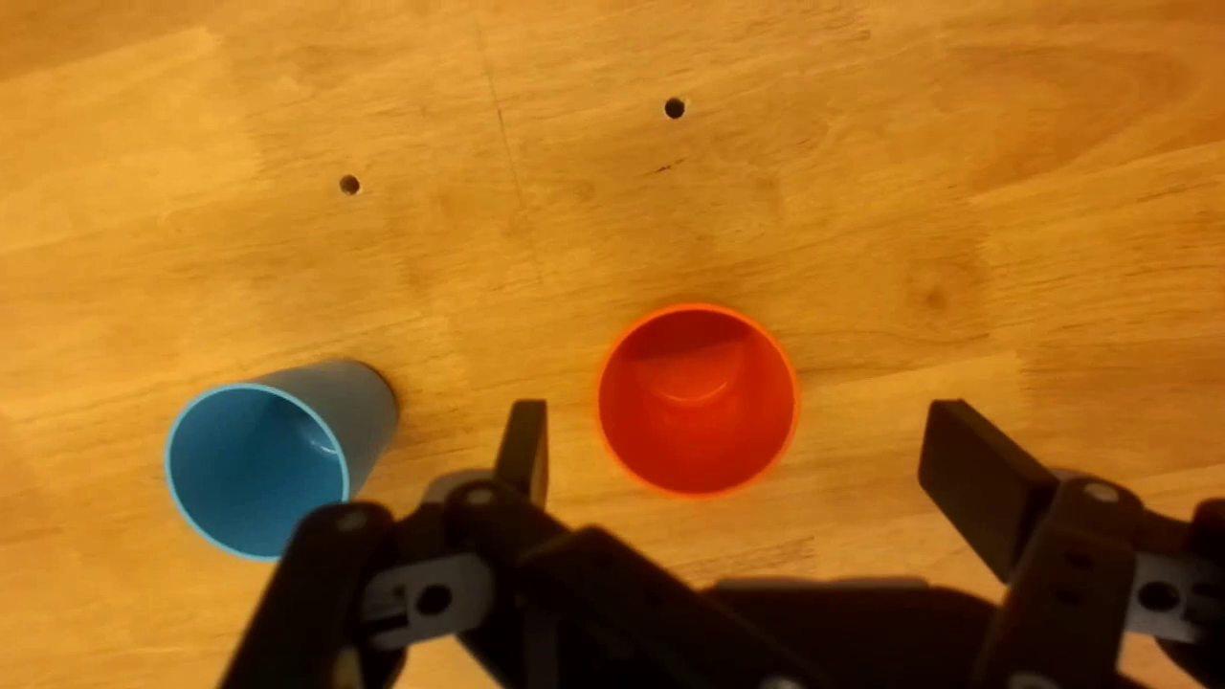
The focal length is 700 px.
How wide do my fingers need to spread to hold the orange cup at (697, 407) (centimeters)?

8.3

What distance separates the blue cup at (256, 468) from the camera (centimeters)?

33.8

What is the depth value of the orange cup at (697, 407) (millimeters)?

349

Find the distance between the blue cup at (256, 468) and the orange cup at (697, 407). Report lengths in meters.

0.215

